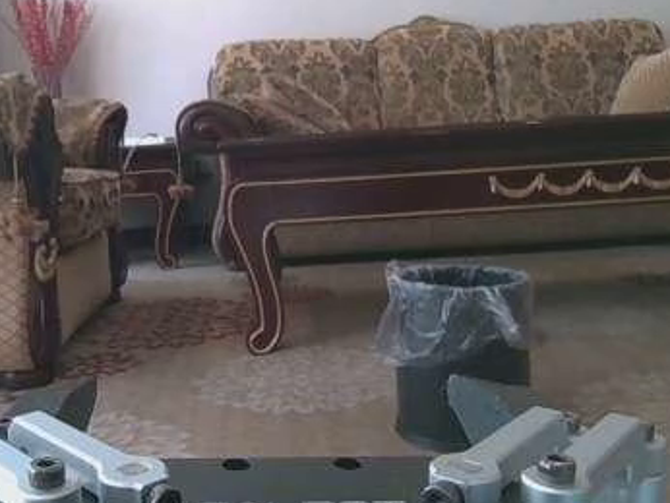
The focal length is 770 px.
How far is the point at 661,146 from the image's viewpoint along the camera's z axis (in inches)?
72.54

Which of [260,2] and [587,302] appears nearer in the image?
[587,302]

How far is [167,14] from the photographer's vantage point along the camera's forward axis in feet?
12.131

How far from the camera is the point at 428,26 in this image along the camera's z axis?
3621 millimetres

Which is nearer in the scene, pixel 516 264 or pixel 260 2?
pixel 516 264

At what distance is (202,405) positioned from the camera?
4.886 ft

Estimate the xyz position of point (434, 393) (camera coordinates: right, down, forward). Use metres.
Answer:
(0.156, 0.228, 1.271)

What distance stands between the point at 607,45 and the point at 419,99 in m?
0.876

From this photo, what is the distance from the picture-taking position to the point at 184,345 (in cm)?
192.6

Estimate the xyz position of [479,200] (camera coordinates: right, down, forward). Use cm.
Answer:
(32.5, -11.9, 180.6)

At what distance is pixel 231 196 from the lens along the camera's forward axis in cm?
162.4

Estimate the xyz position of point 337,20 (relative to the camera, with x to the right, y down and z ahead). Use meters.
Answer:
(0.010, -1.150, 3.785)

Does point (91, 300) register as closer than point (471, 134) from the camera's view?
No

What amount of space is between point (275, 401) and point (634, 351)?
806mm

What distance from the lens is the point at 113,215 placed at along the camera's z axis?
2.112 meters

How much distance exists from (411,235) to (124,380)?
1.461 meters

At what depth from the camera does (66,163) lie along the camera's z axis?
7.290ft

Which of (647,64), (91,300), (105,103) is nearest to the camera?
(91,300)

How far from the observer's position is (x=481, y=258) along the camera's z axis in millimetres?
2912

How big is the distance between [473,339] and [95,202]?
108.9cm

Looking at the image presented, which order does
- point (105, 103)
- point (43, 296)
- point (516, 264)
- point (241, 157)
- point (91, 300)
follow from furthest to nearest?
point (516, 264)
point (105, 103)
point (91, 300)
point (241, 157)
point (43, 296)

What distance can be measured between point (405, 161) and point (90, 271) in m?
0.931

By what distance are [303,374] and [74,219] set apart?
660 millimetres
